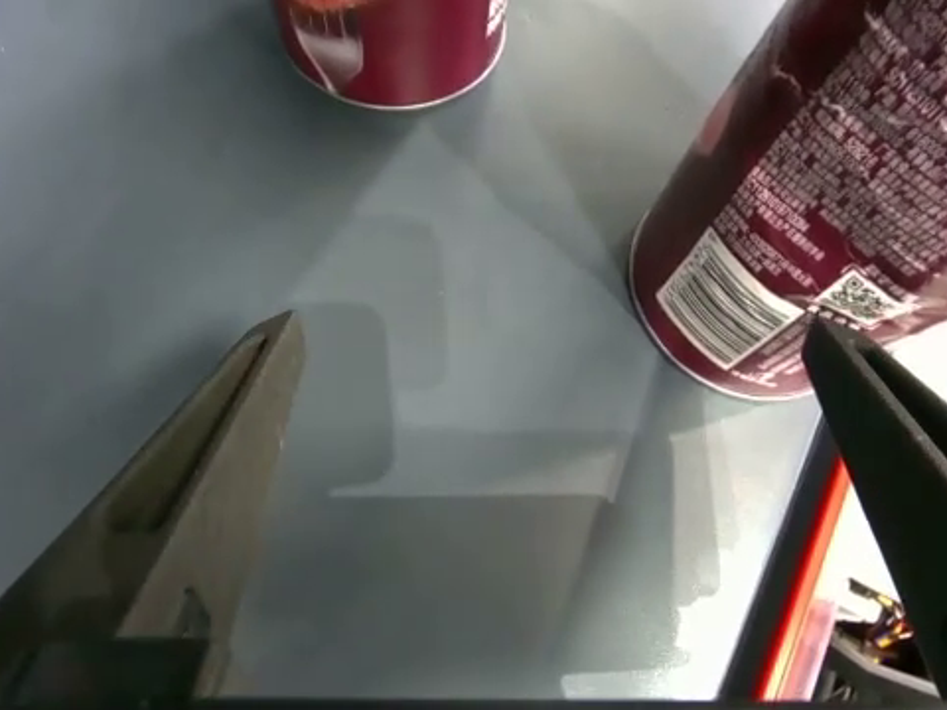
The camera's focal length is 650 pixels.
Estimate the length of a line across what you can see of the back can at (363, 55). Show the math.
Physical span ≈ 5.5 cm
Endpoints: (289, 55), (500, 55)
Apparent span = 500 - 289 = 211 px
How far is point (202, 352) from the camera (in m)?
0.146
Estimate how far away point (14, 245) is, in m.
0.150
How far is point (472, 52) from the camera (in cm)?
16.3
